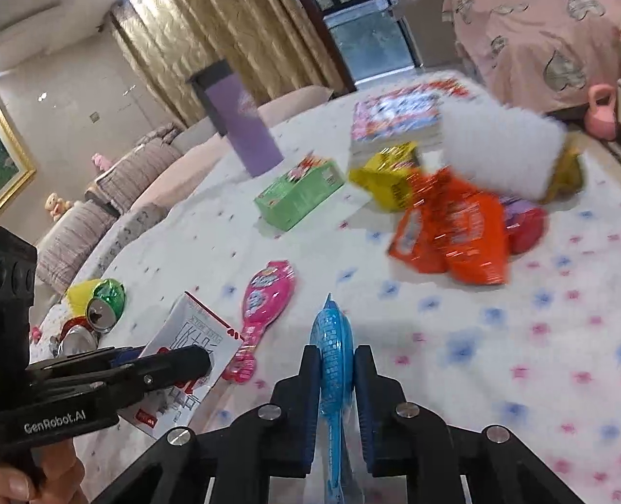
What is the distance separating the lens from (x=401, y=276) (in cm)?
18.9

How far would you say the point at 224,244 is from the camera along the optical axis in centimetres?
34.4

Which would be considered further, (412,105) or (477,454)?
(412,105)

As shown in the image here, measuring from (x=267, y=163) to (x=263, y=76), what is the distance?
2.06 meters

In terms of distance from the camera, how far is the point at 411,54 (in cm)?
280.7

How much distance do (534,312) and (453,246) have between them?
0.06 meters

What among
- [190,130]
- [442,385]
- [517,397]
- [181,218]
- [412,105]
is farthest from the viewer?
[190,130]

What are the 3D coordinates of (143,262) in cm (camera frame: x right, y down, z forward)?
(-29.2, 1.3, 46.4)

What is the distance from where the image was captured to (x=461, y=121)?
0.16 m

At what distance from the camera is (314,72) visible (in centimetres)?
192.6

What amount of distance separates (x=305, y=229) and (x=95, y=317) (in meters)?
0.34

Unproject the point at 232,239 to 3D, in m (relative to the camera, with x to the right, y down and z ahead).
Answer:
(-0.090, -0.016, 0.341)

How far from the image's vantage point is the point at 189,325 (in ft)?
0.52

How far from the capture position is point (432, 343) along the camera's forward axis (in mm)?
144

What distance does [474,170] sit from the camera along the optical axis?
0.17 m

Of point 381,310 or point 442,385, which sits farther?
point 381,310

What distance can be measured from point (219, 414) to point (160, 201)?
5.968 feet

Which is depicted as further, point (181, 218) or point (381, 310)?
point (181, 218)

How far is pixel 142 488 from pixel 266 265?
9.07 inches

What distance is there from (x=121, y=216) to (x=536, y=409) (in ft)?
7.91

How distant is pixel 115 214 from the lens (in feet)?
6.32

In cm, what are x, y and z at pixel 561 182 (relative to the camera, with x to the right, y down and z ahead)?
(17.5, -5.5, 15.2)

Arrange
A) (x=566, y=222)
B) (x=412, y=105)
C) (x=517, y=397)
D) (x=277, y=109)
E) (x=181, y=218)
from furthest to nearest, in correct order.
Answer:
(x=277, y=109)
(x=181, y=218)
(x=412, y=105)
(x=566, y=222)
(x=517, y=397)
